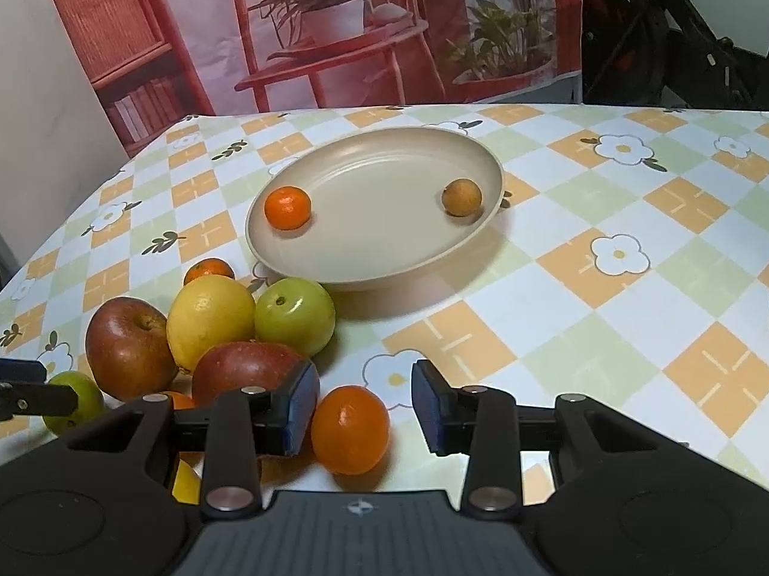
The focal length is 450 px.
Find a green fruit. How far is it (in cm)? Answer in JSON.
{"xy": [83, 392], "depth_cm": 23.5}
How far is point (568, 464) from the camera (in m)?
0.07
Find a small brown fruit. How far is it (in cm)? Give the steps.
Pixel: (461, 197)
Edges: (441, 198), (482, 198)
Size in pixels = 482 - 441 = 41 px
Physical size ≈ 2.9 cm
Depth = focal length × physical size / size in pixels = 450 × 2.9 / 41 = 31.8 cm
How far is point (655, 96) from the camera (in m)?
1.07
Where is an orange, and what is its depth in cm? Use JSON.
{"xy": [352, 429], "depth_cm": 18.6}
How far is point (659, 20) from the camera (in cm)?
87.7
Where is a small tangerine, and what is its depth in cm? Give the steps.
Pixel: (289, 207)
Edges: (263, 209), (311, 209)
Size in pixels = 311 - 263 = 48 px
Physical size ≈ 3.8 cm
Depth = focal length × physical size / size in pixels = 450 × 3.8 / 48 = 35.6 cm
